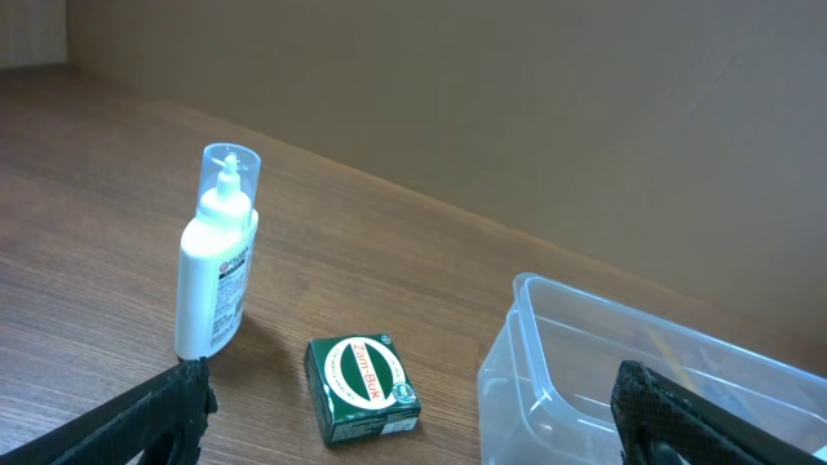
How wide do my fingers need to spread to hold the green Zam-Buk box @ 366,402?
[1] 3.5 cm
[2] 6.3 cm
2
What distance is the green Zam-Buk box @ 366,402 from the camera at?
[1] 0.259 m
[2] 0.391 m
1
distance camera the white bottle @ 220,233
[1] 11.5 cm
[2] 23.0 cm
2
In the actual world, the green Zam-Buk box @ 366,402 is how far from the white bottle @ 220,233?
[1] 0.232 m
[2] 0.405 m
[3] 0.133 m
3
